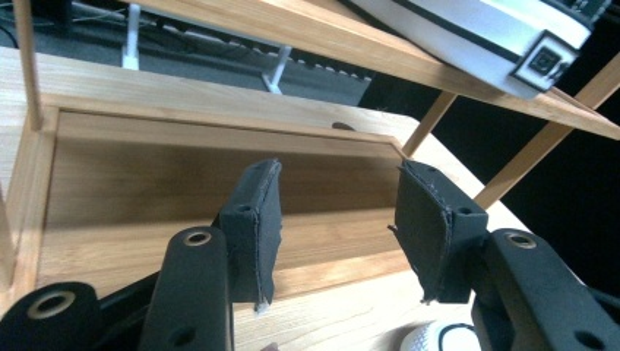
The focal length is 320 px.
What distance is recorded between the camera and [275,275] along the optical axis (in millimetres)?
241

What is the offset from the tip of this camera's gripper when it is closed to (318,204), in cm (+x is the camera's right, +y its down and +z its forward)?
(-0.1, 2.2, 21.8)

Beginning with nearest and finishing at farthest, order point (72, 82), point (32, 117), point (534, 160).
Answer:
1. point (32, 117)
2. point (72, 82)
3. point (534, 160)

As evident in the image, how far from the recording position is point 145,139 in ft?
0.972

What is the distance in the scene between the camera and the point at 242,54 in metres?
2.016

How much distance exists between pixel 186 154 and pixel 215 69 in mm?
1594

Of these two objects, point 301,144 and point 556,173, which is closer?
point 301,144

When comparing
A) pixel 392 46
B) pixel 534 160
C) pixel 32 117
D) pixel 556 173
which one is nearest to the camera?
pixel 392 46

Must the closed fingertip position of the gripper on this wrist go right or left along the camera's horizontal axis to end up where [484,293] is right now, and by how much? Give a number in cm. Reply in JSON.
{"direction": "right", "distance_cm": 3.0}

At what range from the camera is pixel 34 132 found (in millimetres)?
247

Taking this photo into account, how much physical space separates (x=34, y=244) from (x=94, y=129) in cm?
12.6

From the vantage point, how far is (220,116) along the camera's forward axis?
0.365 meters

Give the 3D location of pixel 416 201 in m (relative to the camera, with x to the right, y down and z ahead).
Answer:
(0.030, 0.007, 0.091)

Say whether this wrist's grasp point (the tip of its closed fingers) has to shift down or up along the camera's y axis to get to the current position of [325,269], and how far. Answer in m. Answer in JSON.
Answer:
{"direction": "down", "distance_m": 0.071}

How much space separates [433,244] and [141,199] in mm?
233

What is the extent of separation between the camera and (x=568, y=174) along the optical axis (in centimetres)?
90.8

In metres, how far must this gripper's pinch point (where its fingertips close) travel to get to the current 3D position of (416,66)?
0.059

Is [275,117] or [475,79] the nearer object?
[475,79]

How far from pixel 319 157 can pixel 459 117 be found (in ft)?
2.996

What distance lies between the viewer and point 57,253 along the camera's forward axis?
0.194 metres

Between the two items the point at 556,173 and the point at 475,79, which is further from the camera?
the point at 556,173

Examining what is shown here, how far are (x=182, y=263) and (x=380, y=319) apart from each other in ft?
0.785

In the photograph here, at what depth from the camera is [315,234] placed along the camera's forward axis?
0.297m

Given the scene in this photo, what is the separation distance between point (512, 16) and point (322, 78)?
88.25 inches

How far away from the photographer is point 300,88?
1.977 metres

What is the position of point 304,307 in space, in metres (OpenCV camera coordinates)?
(-0.004, 0.101, 0.241)

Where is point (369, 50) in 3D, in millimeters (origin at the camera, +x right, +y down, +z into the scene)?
(20, -43, 107)
